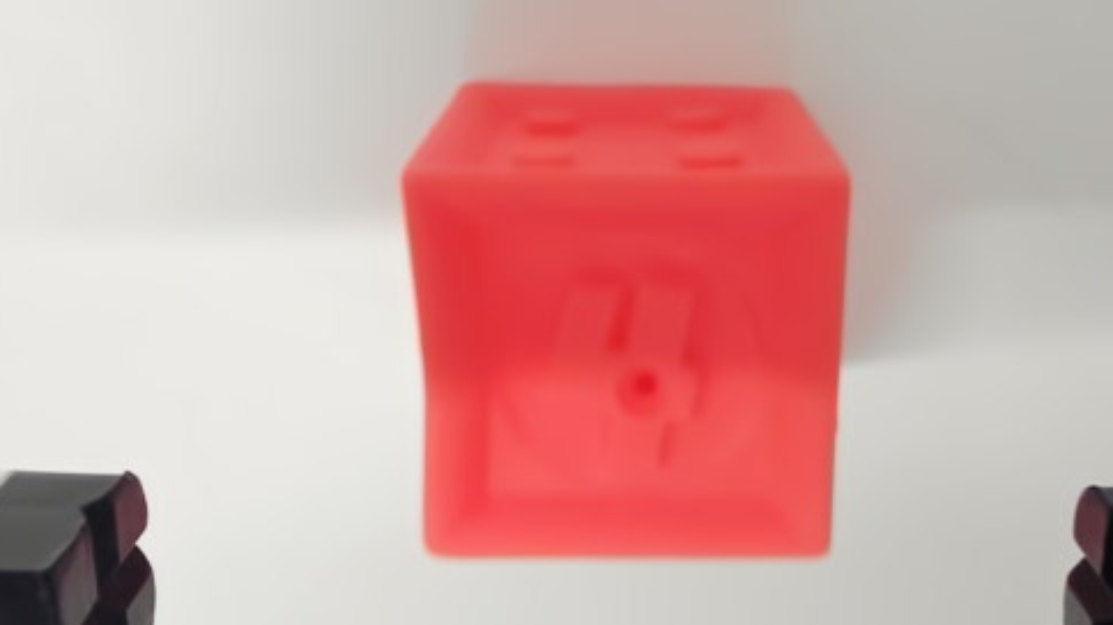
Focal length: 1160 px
the red cube width, estimated: 5.1 centimeters
depth at the red cube: 14.0 centimeters
